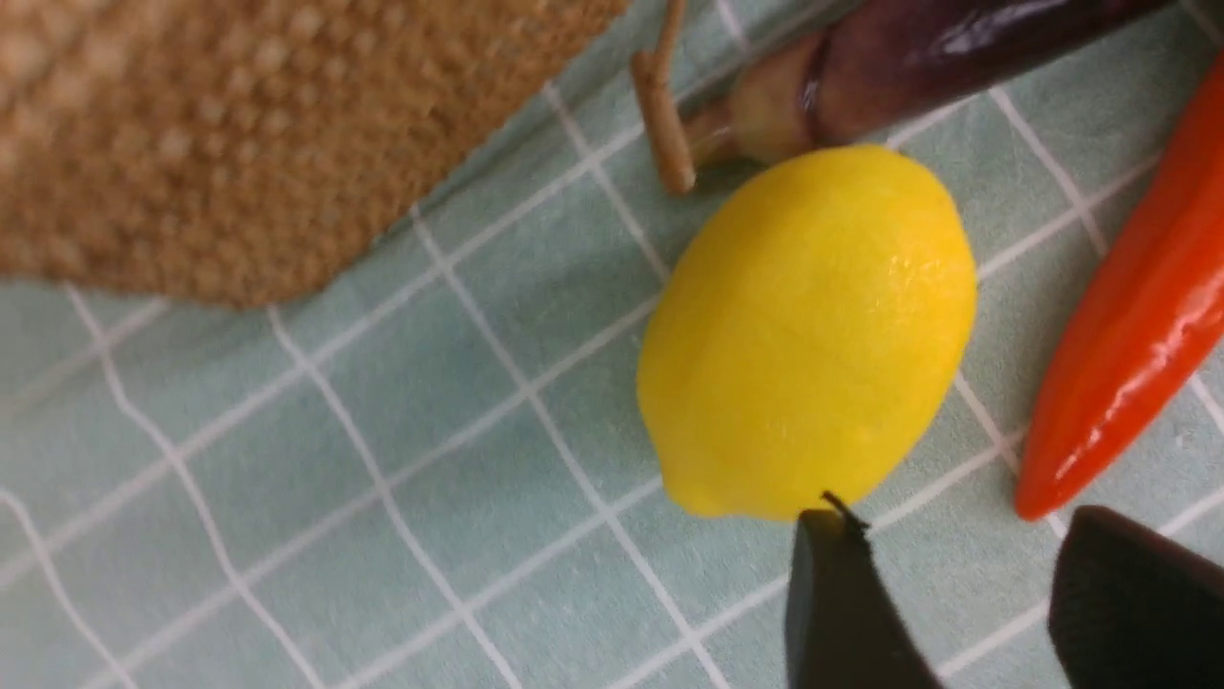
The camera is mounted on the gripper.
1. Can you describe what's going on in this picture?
A yellow lemon lies on a muted green cloth with a white grid pattern, with a shiny red, tapered item to its right and a dark purple item with a brownish end above it. A brown, bumpy-textured object fills the upper left corner. Dark gripper fingers reach in from the bottom right.
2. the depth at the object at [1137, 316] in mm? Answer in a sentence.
The camera sees the object at [1137, 316] at a depth of 196 millimetres.
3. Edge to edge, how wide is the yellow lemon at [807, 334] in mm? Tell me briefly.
The yellow lemon at [807, 334] is roughly 60 millimetres across.
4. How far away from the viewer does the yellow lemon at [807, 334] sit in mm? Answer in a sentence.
The yellow lemon at [807, 334] appears at a camera distance of 161 millimetres.
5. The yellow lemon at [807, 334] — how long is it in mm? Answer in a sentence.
From one end to the other, the yellow lemon at [807, 334] is roughly 83 millimetres.
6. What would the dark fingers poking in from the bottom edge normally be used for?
Gripping and picking up objects
